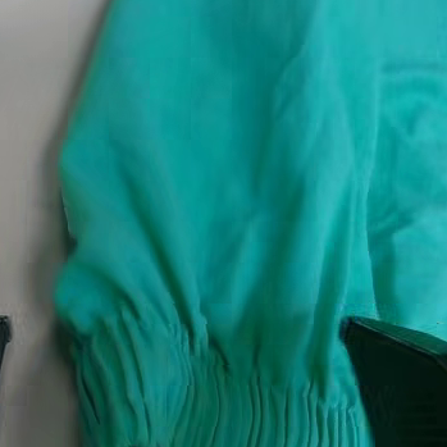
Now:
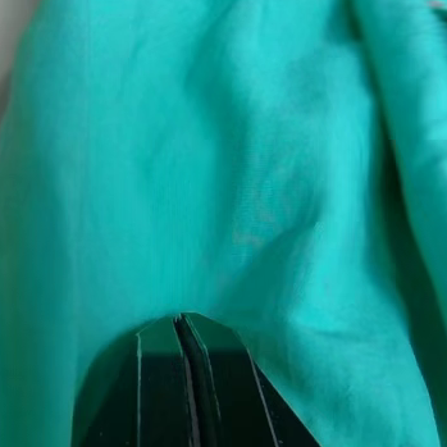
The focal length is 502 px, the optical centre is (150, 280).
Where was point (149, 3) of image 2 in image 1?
out of view
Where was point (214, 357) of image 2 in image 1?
moved
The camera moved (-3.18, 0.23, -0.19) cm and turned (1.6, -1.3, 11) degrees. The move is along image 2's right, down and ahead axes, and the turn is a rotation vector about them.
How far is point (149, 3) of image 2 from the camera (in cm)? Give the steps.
In image 1: out of view, so can't triangulate
Estimated depth: about 11.1 cm
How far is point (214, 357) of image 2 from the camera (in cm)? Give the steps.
In image 1: it moved, so can't triangulate
Estimated depth: about 7.2 cm
